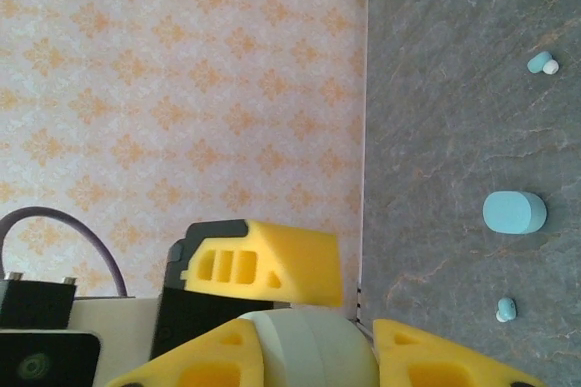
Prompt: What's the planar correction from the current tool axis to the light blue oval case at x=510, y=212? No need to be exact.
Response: right 7 inches, down 4 inches

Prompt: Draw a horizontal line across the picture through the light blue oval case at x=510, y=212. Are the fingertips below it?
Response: yes

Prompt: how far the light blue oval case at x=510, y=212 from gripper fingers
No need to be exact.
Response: approx. 13 inches

